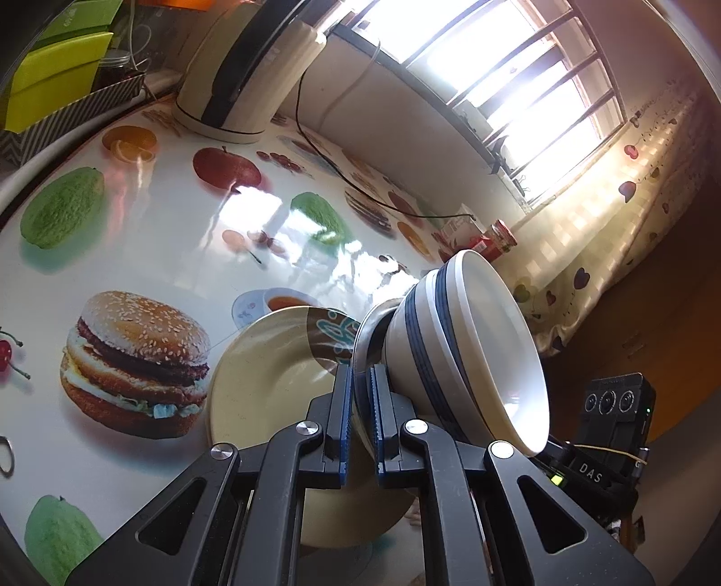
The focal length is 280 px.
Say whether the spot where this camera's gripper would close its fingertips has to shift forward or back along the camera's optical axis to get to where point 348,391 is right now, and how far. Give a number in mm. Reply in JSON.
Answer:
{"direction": "back", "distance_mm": 31}

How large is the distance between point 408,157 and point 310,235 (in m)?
0.42

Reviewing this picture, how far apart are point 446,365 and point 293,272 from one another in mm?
175

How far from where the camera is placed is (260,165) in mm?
290

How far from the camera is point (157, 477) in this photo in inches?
3.52

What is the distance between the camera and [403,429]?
76 millimetres

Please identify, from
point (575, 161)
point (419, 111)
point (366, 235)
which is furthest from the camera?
point (575, 161)

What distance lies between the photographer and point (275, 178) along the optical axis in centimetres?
29.4

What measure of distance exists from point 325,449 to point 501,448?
0.05 m

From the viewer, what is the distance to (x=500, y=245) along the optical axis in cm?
48.8

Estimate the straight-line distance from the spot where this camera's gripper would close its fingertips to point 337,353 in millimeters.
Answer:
50

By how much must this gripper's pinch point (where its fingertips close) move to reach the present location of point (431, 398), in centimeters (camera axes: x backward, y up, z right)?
(3.8, 0.0, 2.7)

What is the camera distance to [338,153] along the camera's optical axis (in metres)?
0.48

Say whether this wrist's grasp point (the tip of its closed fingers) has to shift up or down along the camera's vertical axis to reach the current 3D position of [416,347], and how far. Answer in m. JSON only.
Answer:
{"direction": "up", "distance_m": 0.018}

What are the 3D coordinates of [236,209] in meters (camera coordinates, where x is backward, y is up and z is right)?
(-0.227, 0.085, -0.112)

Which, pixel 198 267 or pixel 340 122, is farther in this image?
pixel 340 122

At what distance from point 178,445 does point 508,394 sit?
19.2 cm

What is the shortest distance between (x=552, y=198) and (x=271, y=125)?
691 mm

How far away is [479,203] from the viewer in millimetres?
674

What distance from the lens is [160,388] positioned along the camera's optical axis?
11.7 cm

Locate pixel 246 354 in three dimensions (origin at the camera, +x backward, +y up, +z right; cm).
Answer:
(-13.2, -2.7, -5.8)

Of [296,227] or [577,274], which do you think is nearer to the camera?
[296,227]

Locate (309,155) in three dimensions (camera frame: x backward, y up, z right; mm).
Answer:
(-397, 235, -78)

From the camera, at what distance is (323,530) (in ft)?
0.34

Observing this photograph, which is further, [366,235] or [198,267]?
[366,235]

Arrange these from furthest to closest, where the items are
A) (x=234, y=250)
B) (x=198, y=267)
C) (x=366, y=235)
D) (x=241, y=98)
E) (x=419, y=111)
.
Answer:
(x=419, y=111) > (x=366, y=235) > (x=241, y=98) > (x=234, y=250) > (x=198, y=267)

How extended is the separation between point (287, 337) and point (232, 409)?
0.06m
